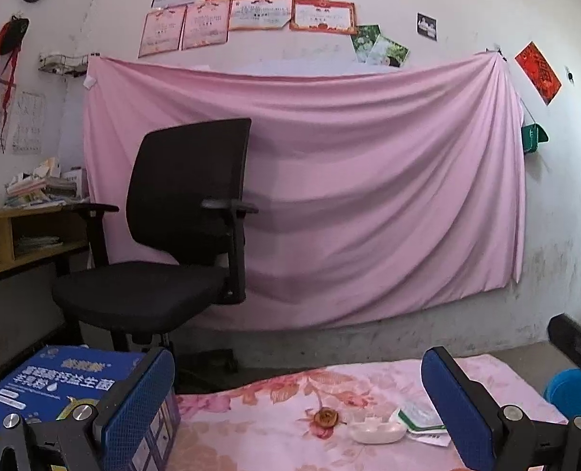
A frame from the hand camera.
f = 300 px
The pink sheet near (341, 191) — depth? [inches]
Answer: The depth is 39.9 inches.
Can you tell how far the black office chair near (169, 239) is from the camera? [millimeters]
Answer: The depth is 916 millimeters.
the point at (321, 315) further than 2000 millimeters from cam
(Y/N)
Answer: N
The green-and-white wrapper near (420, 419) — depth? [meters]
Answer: Around 0.235 meters.
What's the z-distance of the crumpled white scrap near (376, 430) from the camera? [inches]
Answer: It's 8.8 inches away.
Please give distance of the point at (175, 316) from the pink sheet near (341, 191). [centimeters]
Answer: Estimated: 70.6 centimeters.
